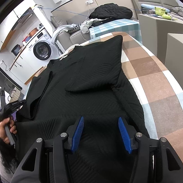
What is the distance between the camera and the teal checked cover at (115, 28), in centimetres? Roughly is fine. 76 cm
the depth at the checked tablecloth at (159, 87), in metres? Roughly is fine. 0.14 m
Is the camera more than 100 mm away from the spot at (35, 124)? Yes
